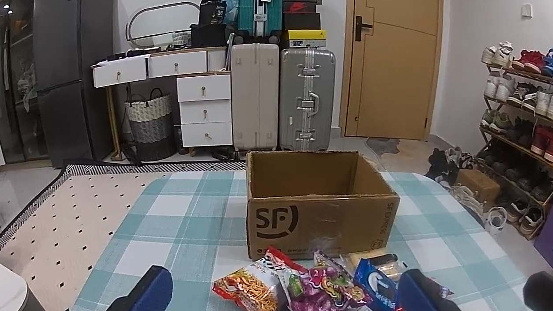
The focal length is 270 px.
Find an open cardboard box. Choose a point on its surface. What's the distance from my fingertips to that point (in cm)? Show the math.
Where the fingertips would meet: pixel (283, 262), depth ≈ 13.1 cm
Open cardboard box: pixel (319, 213), depth ≈ 37.0 cm
Ahead = object depth - fingertip depth = 37.0 - 13.1 = 23.9 cm
Right of the fingertips ≈ 4.9 cm
Down from the fingertips ≈ -0.4 cm
Distance = sqrt(ahead^2 + right^2 + down^2) = sqrt(23.9^2 + 4.9^2 + (-0.4)^2) = 24.4 cm
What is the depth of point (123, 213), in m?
1.287
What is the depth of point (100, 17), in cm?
146.0
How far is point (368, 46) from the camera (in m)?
2.063
